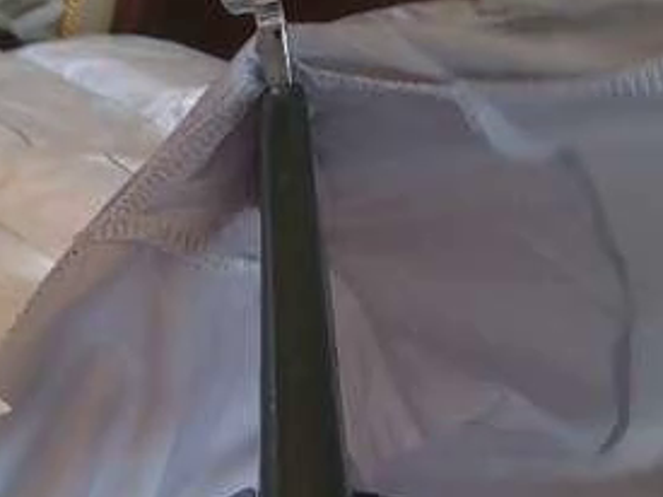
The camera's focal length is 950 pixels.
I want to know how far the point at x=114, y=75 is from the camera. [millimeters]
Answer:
Its depth is about 1791 millimeters.
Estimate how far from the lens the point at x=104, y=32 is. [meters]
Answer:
Roughly 2.366 meters from the viewpoint.
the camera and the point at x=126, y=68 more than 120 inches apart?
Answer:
no
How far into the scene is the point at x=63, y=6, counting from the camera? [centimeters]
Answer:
About 229.0 centimeters from the camera.
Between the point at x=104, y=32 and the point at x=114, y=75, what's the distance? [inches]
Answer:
Approximately 24.9 inches.
